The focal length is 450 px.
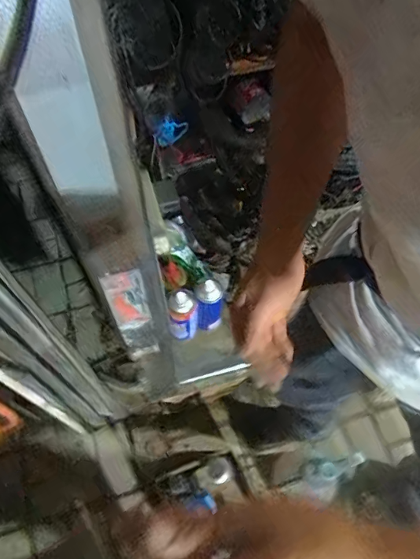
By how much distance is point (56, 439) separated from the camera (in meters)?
1.179

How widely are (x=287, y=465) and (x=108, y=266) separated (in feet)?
2.957

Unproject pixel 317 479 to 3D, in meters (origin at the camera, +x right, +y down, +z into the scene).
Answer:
(0.228, 0.425, 0.924)

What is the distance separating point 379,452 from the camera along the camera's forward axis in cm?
115.2

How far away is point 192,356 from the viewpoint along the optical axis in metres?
1.031

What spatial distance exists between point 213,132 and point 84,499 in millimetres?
952

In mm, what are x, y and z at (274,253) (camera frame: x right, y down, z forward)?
(65, -26, 453)

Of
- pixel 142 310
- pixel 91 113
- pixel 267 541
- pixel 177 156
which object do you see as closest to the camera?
pixel 267 541

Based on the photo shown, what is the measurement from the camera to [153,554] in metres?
0.197

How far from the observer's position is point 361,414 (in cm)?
121.4

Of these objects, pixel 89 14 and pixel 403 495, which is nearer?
pixel 89 14

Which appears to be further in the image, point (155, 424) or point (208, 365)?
point (155, 424)

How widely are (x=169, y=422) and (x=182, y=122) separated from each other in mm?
783

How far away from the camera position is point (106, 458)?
1.165m

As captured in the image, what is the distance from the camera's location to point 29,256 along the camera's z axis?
59.25 inches

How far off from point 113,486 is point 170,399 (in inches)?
11.57

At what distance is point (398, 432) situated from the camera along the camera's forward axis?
117.1 centimetres

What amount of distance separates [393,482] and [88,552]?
2.578 ft

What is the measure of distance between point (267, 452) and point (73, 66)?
1113mm

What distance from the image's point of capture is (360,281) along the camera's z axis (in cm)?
49.1

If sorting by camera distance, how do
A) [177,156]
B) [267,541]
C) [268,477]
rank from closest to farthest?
[267,541] → [177,156] → [268,477]

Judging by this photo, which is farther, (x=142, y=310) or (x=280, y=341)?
(x=142, y=310)

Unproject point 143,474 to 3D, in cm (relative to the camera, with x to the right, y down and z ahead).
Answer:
(-17.8, 52.6, 116.9)
